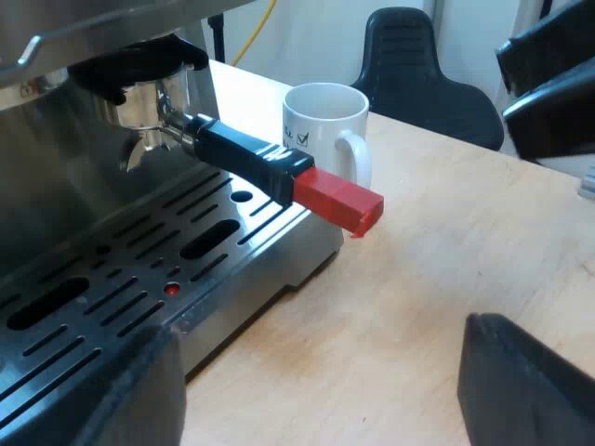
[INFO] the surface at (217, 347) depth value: 410 millimeters
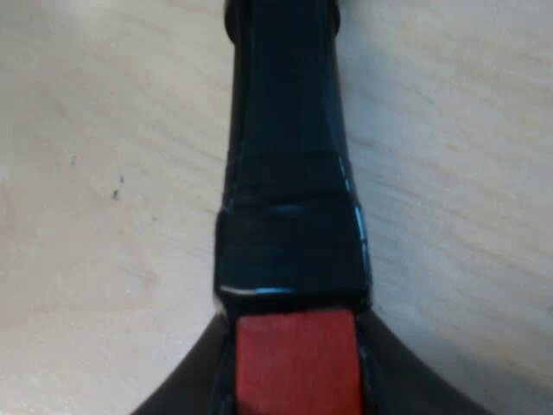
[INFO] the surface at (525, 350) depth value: 136 millimeters
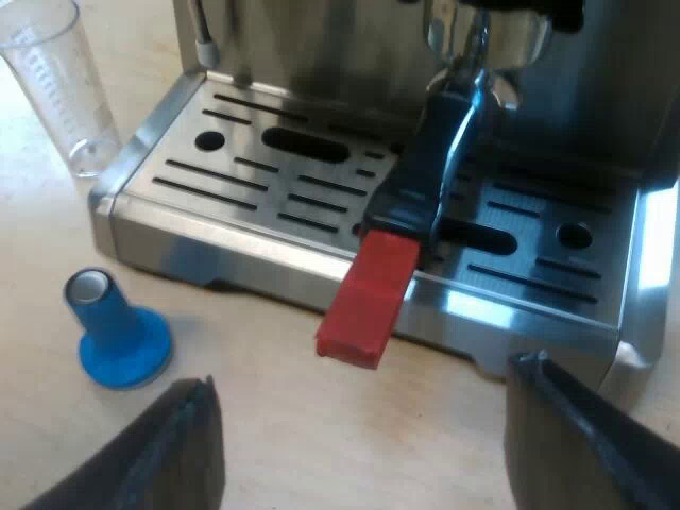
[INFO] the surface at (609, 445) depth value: 85 millimeters
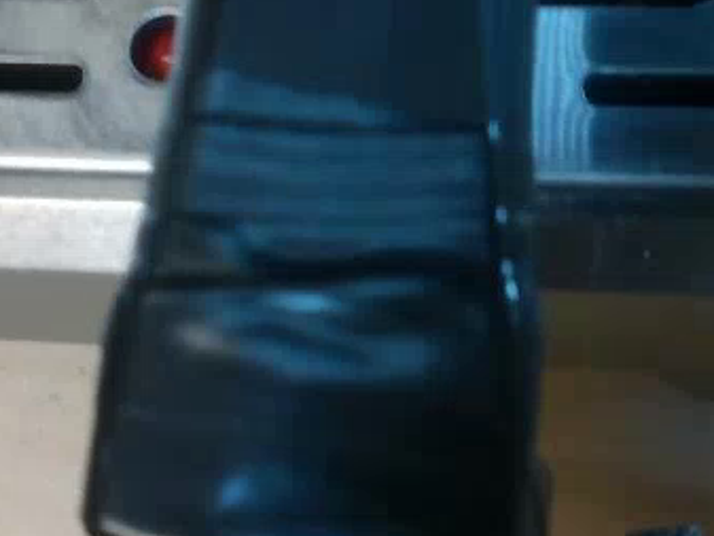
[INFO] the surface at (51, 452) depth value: 239 millimeters
